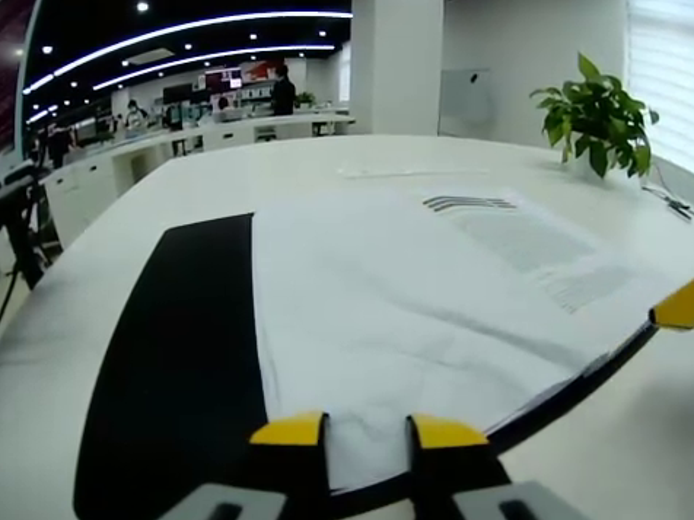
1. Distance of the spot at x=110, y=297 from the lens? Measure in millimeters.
203 mm.
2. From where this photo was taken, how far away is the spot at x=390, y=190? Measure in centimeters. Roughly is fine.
It's about 42 cm away.
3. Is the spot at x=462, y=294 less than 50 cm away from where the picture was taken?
Yes
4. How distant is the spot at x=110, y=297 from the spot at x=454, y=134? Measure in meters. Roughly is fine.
Close to 3.90 m.
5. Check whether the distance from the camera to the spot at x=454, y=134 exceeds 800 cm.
No
